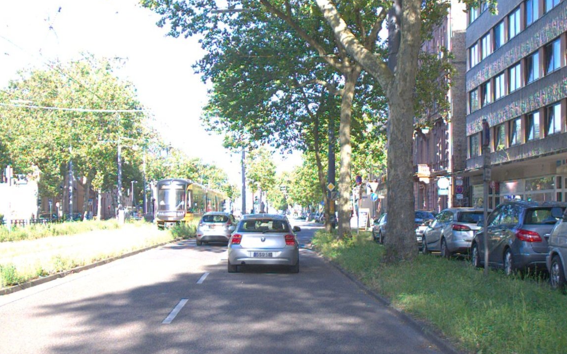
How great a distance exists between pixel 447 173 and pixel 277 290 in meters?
44.8

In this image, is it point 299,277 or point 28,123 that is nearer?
point 299,277

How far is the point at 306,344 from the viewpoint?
30.8 feet

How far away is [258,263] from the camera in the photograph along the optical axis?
61.2 ft

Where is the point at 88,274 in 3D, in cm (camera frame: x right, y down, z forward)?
(-469, 225, 1924)

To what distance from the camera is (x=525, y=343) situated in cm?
778

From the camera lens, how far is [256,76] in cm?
3574

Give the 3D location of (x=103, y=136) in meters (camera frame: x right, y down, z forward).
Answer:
(-13.73, -2.97, 61.33)

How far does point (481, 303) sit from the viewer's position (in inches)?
421

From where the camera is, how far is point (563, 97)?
117ft

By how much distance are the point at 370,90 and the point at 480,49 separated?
15.9 metres

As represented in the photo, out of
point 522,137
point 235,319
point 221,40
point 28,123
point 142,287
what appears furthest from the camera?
point 28,123

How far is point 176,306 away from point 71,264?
23.7 ft

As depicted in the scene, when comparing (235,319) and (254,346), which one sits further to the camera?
(235,319)

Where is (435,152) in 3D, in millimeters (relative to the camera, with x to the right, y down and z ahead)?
(12332, -1877, 65298)

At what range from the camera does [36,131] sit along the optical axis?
227 feet

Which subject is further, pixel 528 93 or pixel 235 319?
pixel 528 93

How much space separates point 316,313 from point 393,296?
1.76 meters

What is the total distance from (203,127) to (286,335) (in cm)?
5360

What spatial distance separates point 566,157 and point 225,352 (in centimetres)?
2865

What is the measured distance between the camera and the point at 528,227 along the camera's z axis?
1566cm

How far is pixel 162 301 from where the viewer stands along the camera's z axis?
13.7 metres

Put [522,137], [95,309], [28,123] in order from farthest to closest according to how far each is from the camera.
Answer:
[28,123] → [522,137] → [95,309]
